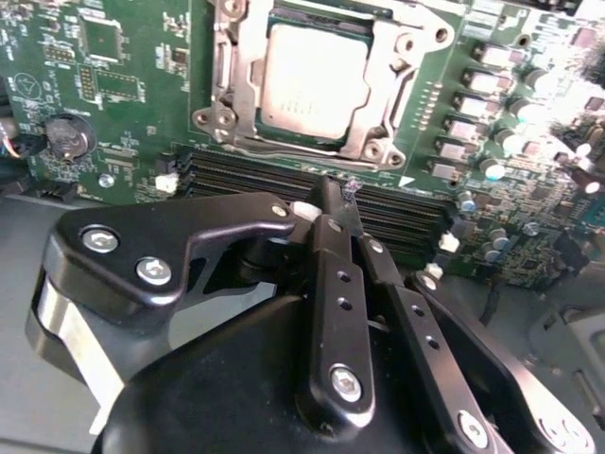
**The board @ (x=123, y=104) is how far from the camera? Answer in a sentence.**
The board @ (x=123, y=104) lies at roughly 0.177 metres from the camera.

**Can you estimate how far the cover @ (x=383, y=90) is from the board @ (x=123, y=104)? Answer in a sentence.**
The 3D distance between the board @ (x=123, y=104) and the cover @ (x=383, y=90) comes to 0.121 metres.

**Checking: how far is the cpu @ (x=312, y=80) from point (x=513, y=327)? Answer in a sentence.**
The distance from the cpu @ (x=312, y=80) to point (x=513, y=327) is 0.161 metres.

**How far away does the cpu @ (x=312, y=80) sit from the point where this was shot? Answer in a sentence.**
The depth of the cpu @ (x=312, y=80) is 0.154 metres.

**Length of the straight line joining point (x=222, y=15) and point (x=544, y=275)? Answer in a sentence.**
In the real scene, point (x=222, y=15) and point (x=544, y=275) are separated by 0.215 metres, point to point.

